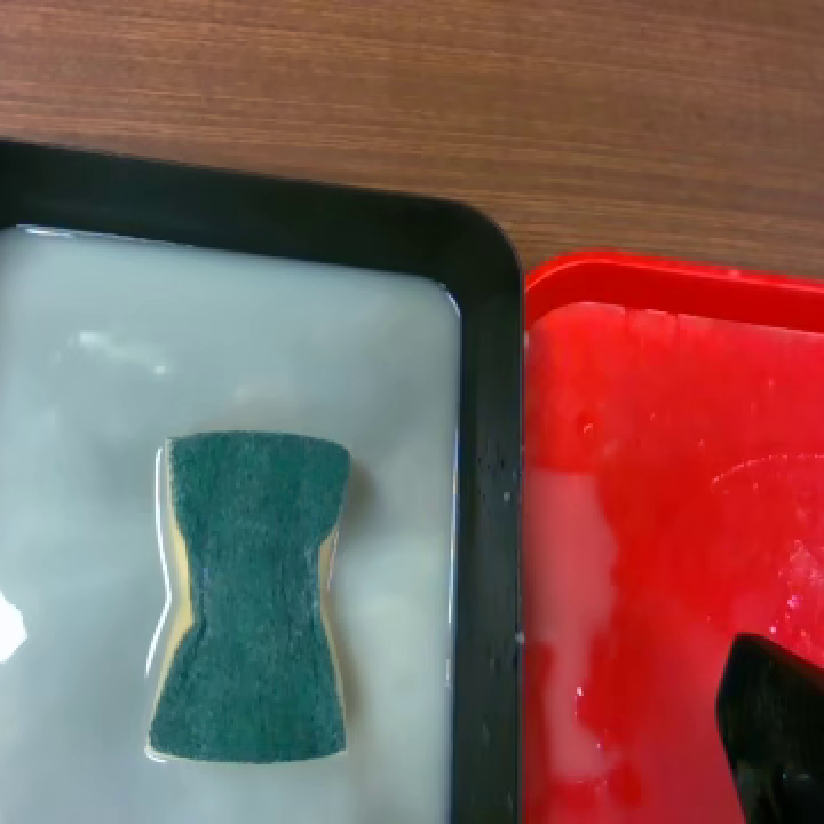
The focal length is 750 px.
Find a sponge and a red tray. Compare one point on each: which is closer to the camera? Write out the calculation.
Sponge: at (248, 701), depth ≈ 19.7 cm
Red tray: at (802, 438), depth ≈ 27.6 cm
Depths: 19.7 < 27.6
Answer: sponge
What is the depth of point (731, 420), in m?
0.273
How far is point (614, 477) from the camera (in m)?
0.261
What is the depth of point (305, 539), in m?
0.213
